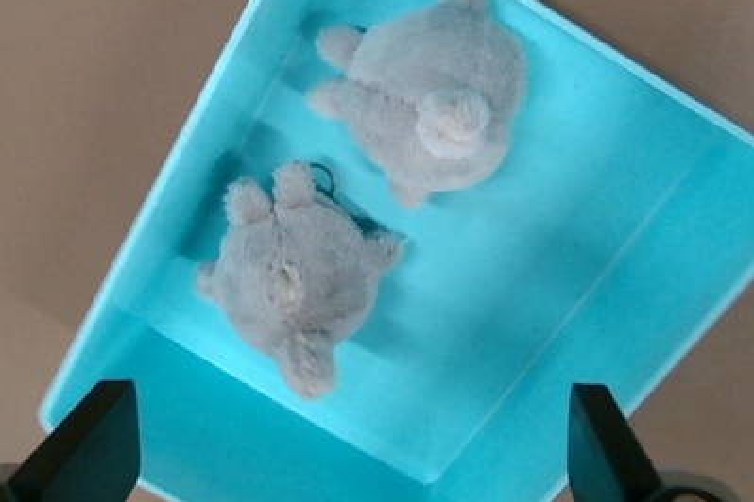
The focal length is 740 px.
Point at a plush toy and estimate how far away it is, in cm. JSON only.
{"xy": [428, 95], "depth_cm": 31.3}
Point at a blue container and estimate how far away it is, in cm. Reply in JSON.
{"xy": [630, 212], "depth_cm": 41.2}
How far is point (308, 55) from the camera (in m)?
0.406
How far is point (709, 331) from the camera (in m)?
0.431
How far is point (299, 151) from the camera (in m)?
0.426
